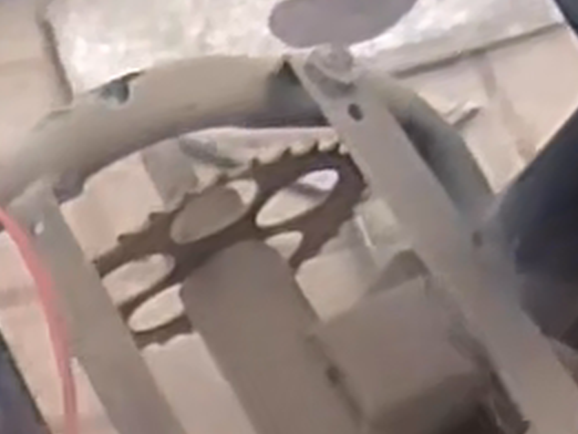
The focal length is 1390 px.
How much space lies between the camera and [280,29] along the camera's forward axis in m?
0.984

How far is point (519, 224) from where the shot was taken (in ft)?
1.449

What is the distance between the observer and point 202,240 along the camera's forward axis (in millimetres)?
490

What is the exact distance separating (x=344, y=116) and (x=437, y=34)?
0.526m

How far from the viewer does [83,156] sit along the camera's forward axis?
45.4 centimetres

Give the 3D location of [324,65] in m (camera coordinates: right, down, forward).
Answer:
(0.012, -0.050, 0.463)

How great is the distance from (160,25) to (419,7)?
0.182 metres

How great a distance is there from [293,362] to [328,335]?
0.015 metres

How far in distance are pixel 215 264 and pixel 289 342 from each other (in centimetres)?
3.9

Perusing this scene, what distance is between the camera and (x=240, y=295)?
18.69 inches

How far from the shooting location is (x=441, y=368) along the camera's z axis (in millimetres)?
463

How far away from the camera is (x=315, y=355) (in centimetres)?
46.3

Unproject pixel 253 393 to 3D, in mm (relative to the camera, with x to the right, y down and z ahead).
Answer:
(-12, 59, 470)

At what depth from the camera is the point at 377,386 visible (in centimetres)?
45.5

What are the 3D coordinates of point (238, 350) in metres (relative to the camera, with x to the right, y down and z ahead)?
(-0.017, 0.045, 0.472)

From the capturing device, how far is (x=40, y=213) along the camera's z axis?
444mm
